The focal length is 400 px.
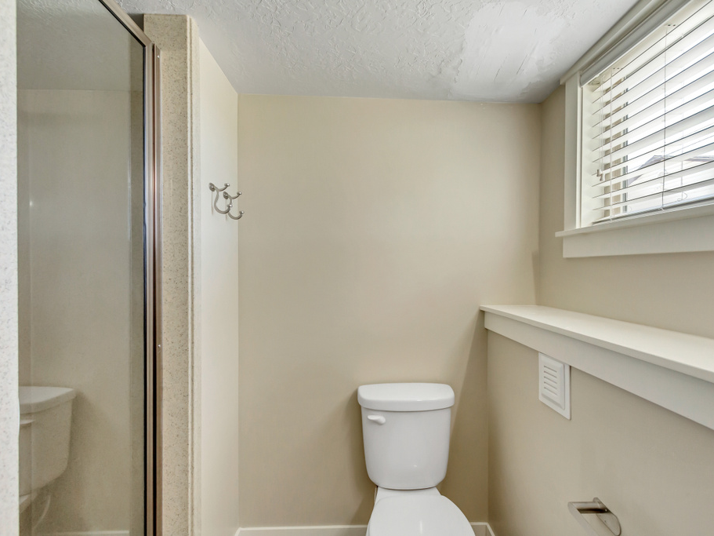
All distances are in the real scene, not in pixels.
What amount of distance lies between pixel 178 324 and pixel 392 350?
926mm

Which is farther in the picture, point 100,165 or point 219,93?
point 219,93

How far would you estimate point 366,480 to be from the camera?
5.96 feet

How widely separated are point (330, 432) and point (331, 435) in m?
0.02

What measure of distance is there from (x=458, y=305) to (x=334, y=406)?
0.74 meters

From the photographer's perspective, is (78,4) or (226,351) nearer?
(78,4)

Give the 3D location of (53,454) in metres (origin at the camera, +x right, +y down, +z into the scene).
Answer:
(-0.65, 0.40, 0.87)

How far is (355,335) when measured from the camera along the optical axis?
1821 mm

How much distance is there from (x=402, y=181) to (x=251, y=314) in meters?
0.92

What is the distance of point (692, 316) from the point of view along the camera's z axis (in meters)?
0.95

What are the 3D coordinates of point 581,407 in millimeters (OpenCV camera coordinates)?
(625, 389, 1075)

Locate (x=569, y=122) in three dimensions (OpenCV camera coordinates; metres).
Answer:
(0.85, -0.58, 1.55)

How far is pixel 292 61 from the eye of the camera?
1506mm

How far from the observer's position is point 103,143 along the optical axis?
105cm

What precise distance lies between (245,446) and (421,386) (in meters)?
0.84

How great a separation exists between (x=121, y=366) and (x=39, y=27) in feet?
2.70

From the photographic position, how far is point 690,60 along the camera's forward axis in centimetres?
98

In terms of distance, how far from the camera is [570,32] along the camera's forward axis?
4.17ft

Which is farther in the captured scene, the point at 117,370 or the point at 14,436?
the point at 117,370

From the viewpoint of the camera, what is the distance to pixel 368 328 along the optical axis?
71.7 inches

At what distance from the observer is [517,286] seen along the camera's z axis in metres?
1.84

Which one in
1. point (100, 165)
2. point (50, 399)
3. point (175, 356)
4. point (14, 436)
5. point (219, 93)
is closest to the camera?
point (14, 436)

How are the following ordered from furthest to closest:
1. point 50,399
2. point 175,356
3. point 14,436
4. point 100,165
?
point 175,356
point 100,165
point 50,399
point 14,436
